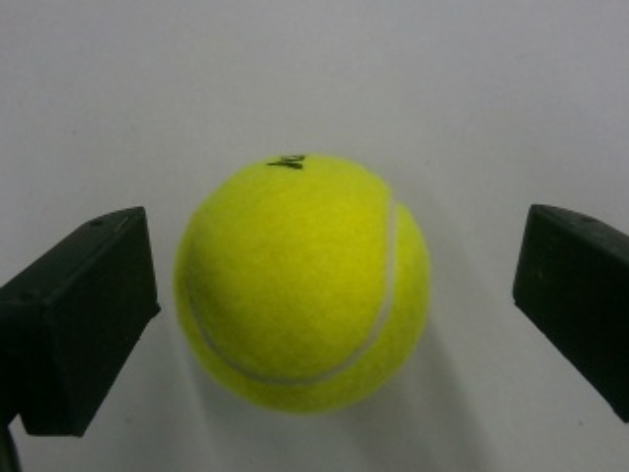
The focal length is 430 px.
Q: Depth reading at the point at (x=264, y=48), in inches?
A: 7 in.
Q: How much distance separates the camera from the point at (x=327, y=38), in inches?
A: 7 in.
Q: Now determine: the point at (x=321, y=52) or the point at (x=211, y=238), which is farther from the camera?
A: The point at (x=321, y=52).
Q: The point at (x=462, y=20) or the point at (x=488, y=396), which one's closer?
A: The point at (x=488, y=396).
